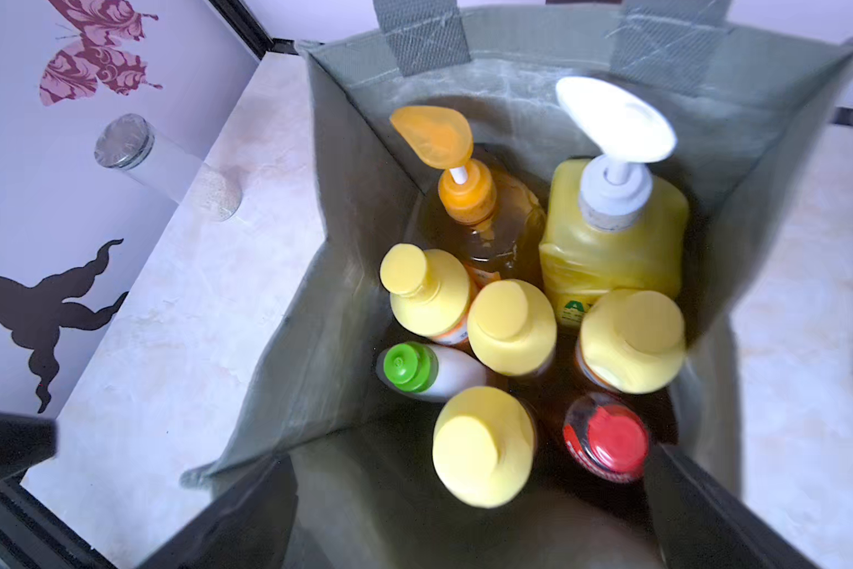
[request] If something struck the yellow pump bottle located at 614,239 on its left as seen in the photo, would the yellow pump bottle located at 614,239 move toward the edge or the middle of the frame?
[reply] the edge
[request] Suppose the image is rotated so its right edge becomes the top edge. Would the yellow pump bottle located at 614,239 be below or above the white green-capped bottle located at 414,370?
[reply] above
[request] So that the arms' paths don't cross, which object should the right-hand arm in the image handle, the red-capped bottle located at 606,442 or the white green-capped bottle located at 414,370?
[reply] the red-capped bottle
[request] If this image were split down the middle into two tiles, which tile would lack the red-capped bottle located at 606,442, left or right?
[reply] left
